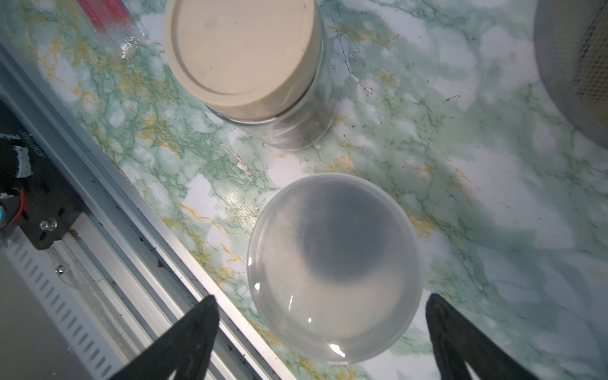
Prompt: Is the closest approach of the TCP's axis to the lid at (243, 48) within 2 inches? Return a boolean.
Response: false

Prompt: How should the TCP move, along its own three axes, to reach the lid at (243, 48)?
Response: left by 1.5 inches, then up by 3.9 inches, then forward by 2.4 inches

